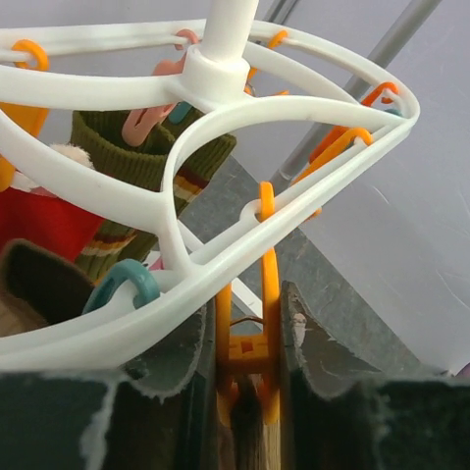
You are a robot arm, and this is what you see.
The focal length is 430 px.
1. Where does the teal clip near <128, 270> sit laterally compared with the fingertips?
1) left: 29 millimetres
2) right: 29 millimetres
1
